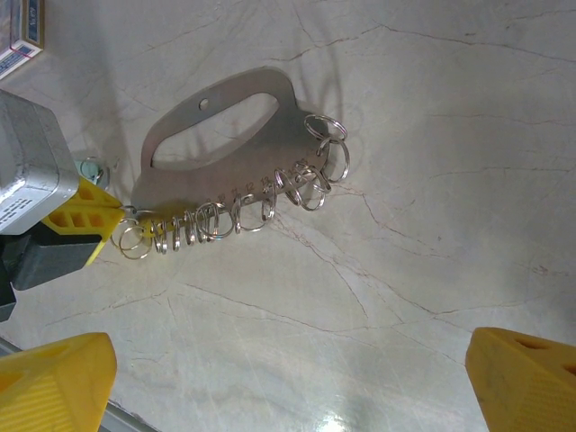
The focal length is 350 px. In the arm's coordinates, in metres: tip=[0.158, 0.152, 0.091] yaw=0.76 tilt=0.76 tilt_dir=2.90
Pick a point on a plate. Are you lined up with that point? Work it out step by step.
Plate: at (241, 164)
Going straight down, the gripper lands at: (369, 316)
Gap right in the image ~ -0.070 m
Gap up in the image ~ 0.085 m
Image right, in the arm's axes = (cos(yaw), sin(yaw)) = (cos(0.76), sin(0.76)) = (0.725, 0.689)
Image up, in the arm's axes = (-sin(yaw), cos(yaw)) = (-0.689, 0.725)
Move = gap right * image right + gap up * image up = -0.070 * (0.725, 0.689) + 0.085 * (-0.689, 0.725) = (-0.109, 0.013) m
New position = tip + move = (0.158, 0.152) + (-0.109, 0.013) = (0.049, 0.165) m
Length of the move = sqrt((-0.109)**2 + 0.013**2) = 0.110 m
Lined up (within 0.02 m)? 0.110 >= 0.02, so no
